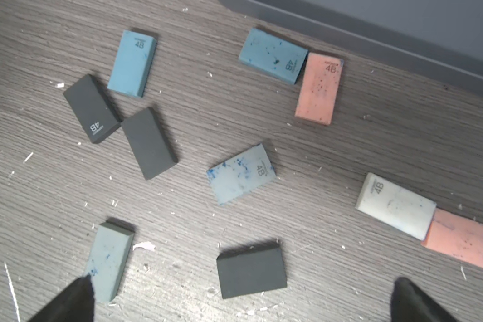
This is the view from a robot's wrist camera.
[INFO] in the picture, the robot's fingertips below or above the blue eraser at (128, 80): below
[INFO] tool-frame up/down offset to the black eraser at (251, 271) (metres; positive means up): -0.09
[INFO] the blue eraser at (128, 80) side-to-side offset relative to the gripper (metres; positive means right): -0.09
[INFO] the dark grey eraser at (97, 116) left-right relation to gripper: left
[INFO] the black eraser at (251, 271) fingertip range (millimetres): 119
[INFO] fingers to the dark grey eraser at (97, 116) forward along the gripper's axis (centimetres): 14
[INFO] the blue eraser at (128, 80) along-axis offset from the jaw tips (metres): 0.15
